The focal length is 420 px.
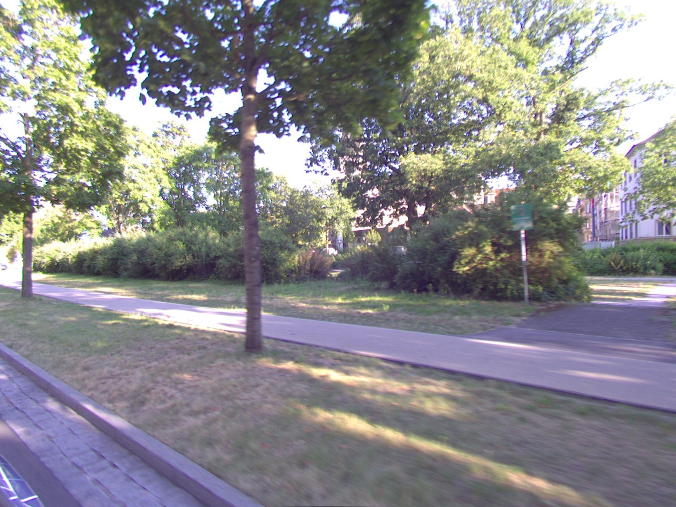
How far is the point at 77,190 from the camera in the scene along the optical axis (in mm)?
13410

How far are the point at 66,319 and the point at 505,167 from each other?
85.1 ft

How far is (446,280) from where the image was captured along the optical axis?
407 inches

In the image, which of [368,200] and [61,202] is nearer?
[61,202]

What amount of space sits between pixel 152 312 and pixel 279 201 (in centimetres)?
6777

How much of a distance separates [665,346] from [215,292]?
496 inches

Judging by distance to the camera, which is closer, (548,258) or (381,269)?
(548,258)

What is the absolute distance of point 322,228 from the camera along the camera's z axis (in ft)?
248

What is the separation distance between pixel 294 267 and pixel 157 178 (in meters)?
52.3

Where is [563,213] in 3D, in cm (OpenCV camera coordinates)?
(484, -83, 916)

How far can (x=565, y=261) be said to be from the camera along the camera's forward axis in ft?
29.2

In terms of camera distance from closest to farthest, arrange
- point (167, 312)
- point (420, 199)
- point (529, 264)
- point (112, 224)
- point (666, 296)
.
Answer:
1. point (529, 264)
2. point (167, 312)
3. point (666, 296)
4. point (420, 199)
5. point (112, 224)

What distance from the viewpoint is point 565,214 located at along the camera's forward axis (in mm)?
8927

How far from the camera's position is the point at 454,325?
7429 mm

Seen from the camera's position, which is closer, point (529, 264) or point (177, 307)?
point (529, 264)

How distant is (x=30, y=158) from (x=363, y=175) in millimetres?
35018

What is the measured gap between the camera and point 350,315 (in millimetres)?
8971

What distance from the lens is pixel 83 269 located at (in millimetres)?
25943

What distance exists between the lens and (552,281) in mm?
9120

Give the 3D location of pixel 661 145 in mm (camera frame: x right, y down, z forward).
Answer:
(26404, -8585, 34933)

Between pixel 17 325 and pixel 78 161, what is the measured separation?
495 centimetres

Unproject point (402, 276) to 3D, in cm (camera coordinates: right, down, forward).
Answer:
(168, 59, 1097)

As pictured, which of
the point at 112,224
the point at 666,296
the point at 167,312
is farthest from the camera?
the point at 112,224
